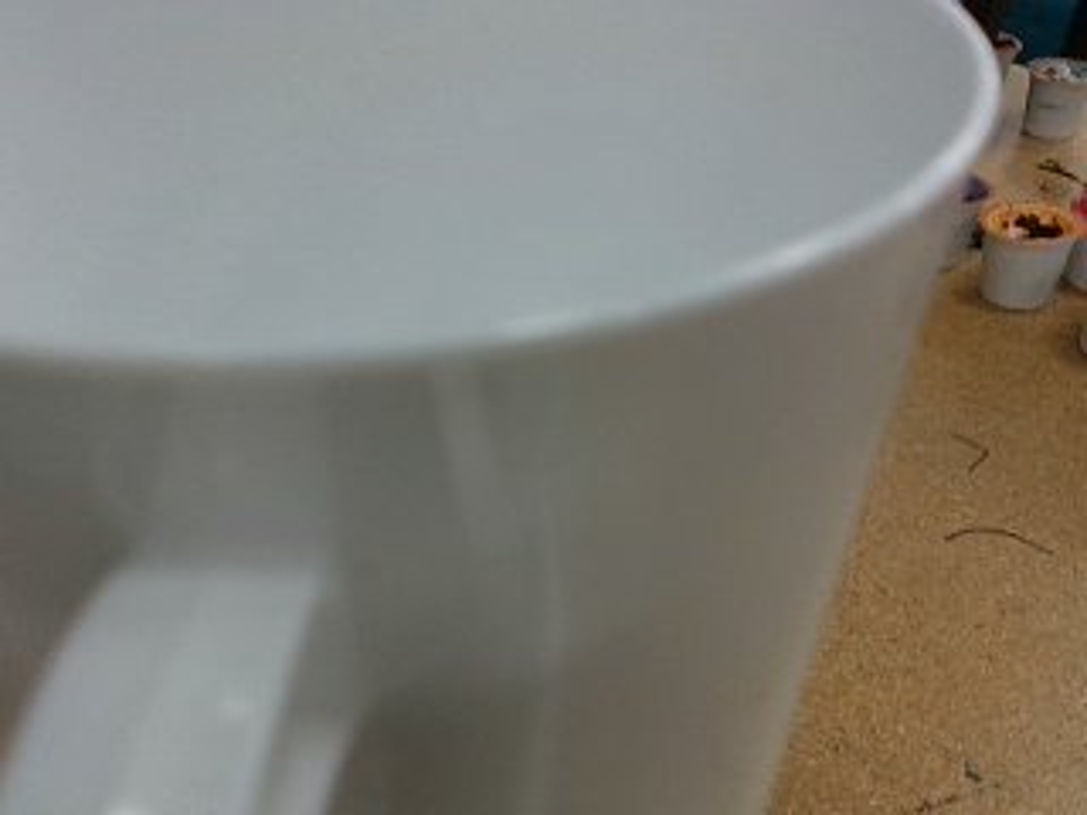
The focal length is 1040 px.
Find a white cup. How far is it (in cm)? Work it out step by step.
Location: (1058, 79)
Endpoints: (1051, 138), (1060, 57)
Size in pixels = √((1060 − 1051)² + (138 − 57)²) = 81 px
Real size ≈ 5.7 cm
Depth = focal length × real size ÷ size in pixels = 1040 × 5.7 ÷ 81 = 73.2 cm
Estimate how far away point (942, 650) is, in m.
0.371
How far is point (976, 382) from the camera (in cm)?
49.9
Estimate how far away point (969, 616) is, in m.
0.383
